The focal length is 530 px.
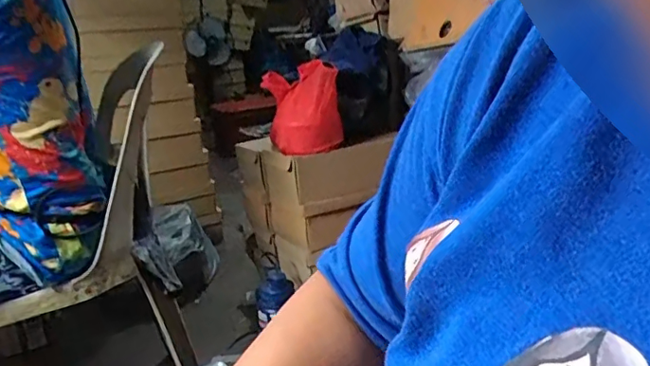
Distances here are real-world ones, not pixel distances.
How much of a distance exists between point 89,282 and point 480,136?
0.845 metres

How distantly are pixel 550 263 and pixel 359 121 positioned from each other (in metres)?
1.002

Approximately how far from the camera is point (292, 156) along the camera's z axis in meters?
1.067

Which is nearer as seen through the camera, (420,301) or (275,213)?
(420,301)

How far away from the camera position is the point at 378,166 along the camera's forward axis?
1211 millimetres

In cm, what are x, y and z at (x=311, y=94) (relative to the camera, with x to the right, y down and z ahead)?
(-2.8, -18.1, 109.2)

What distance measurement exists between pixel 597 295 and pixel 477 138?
0.245ft

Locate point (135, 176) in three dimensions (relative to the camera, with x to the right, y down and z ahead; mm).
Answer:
(-336, -11, 949)

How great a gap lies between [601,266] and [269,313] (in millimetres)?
921

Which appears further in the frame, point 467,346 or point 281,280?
point 281,280

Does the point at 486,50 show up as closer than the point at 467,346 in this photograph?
No

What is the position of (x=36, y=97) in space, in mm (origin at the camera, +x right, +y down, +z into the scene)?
(-437, -130, 808)

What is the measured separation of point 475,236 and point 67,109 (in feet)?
2.663

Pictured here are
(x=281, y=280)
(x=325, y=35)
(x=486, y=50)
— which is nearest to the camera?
(x=486, y=50)

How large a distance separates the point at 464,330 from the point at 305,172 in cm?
89.1

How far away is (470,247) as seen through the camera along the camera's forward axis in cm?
19.4

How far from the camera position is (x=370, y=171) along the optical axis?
46.87 inches

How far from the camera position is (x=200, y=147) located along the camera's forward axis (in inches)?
73.26

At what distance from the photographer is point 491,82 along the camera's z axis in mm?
219

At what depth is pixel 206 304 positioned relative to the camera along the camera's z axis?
161.6 centimetres

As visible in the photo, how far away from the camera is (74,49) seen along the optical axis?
33.28 inches

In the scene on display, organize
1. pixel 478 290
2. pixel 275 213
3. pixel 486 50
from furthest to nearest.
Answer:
pixel 275 213, pixel 486 50, pixel 478 290

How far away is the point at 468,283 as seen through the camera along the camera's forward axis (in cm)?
19.5
